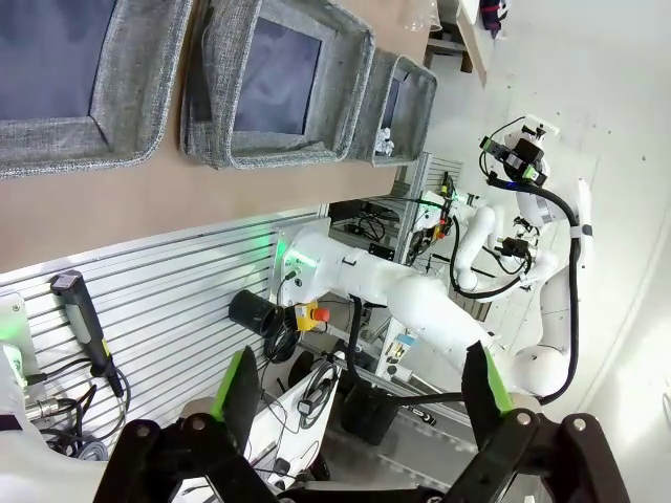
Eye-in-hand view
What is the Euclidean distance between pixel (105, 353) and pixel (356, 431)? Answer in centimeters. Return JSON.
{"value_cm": 267.2}
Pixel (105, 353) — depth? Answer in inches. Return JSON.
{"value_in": 20.0}
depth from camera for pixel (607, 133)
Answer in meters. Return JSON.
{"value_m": 2.677}
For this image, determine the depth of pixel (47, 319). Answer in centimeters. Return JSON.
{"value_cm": 42.1}
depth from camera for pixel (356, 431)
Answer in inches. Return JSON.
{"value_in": 111.0}
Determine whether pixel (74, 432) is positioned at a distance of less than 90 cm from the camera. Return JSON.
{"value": true}
